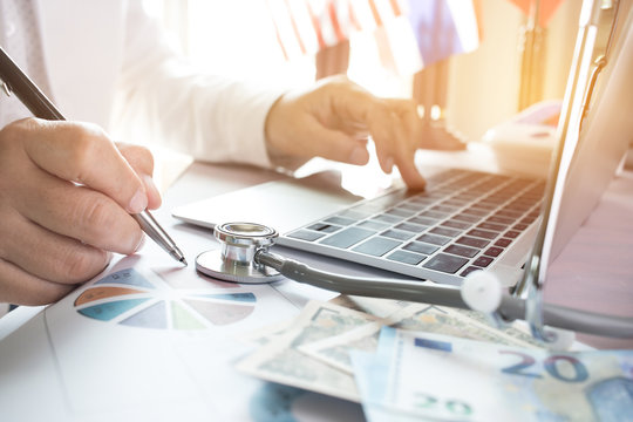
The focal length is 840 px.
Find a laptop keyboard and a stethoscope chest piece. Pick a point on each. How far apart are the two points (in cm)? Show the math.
Laptop keyboard: at (431, 225), depth ≈ 55.0 cm
Stethoscope chest piece: at (239, 253), depth ≈ 44.6 cm
Difference in the image plane ≈ 11.6 cm
Depth difference = 55.0 - 44.6 = 10.4 cm
Distance = sqrt(difference in the image plane^2 + depth difference^2) = sqrt(11.6^2 + 10.4^2) = 15.6 cm
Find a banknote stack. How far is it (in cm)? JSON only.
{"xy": [352, 332], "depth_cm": 38.4}
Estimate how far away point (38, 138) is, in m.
0.43
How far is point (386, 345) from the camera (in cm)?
37.5
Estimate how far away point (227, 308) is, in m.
0.40
